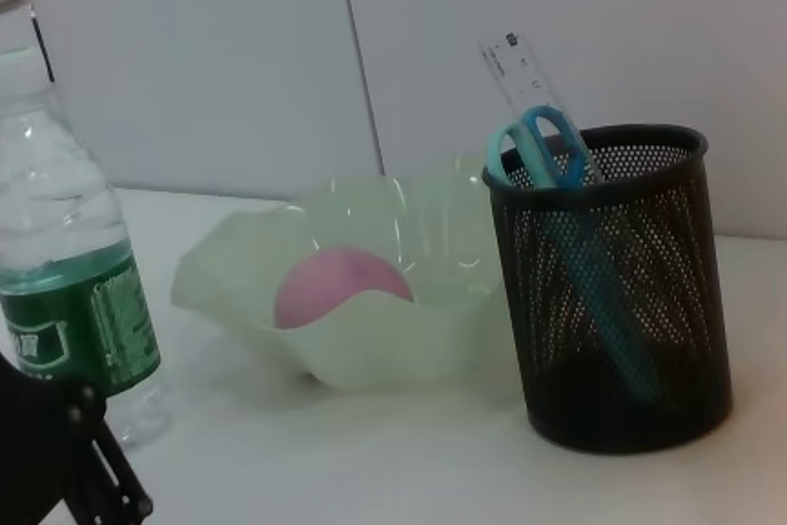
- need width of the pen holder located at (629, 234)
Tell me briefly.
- roughly 0.077 metres
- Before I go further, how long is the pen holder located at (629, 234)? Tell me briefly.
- Approximately 0.131 metres.
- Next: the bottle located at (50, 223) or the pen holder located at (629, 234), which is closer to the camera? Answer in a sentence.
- The pen holder is nearer the lens.
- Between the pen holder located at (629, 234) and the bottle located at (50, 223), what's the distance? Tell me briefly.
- Around 0.237 metres.
